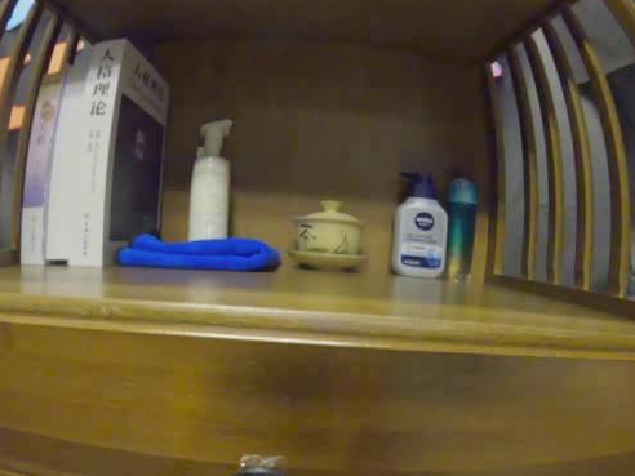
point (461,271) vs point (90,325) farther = point (461,271)
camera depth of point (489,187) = 20.1 inches
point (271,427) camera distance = 5.4 inches
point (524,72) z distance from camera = 16.2 inches
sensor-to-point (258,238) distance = 19.7 inches
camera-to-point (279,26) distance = 19.1 inches
